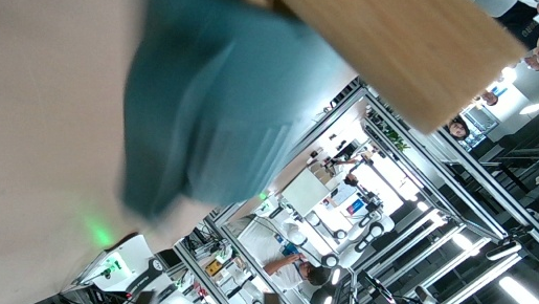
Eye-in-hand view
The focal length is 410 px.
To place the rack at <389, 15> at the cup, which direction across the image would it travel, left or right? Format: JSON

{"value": "left"}

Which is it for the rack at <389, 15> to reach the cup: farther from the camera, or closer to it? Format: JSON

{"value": "farther"}

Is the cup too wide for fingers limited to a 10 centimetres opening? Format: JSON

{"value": false}

